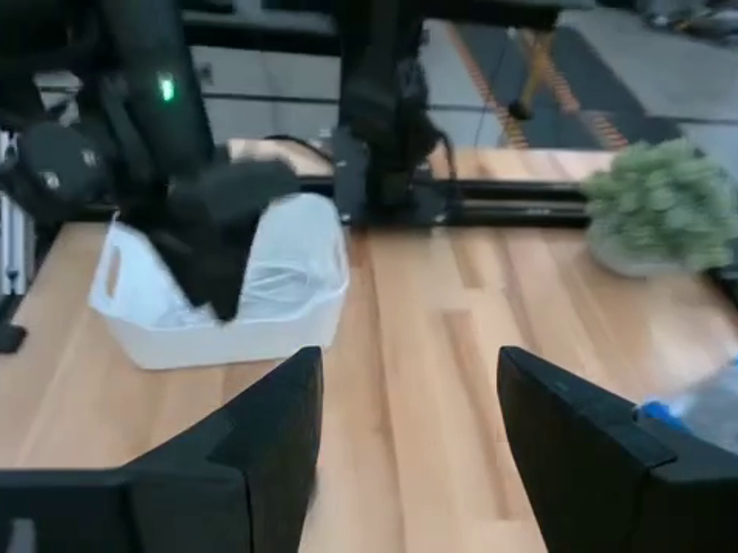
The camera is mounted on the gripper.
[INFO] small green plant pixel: (663, 205)
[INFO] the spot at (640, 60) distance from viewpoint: 343.7cm
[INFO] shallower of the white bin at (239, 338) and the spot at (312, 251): the white bin at (239, 338)
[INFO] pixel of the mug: can't see any mug
